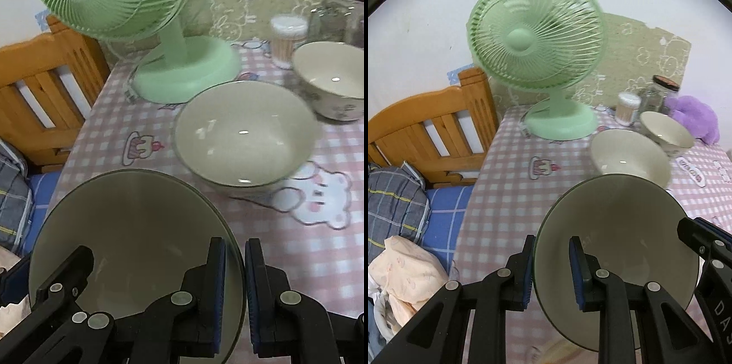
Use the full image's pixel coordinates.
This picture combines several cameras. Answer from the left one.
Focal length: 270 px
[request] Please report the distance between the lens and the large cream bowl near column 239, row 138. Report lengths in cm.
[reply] 26.3 centimetres
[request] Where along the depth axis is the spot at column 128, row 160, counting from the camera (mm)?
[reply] 321 millimetres
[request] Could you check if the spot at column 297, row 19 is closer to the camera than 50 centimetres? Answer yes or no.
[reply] yes
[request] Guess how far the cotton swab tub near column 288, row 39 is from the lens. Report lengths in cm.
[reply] 30.9 centimetres
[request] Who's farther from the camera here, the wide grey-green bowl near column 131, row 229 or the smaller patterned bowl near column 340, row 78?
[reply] the smaller patterned bowl
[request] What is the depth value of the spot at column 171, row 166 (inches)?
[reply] 11.8 inches
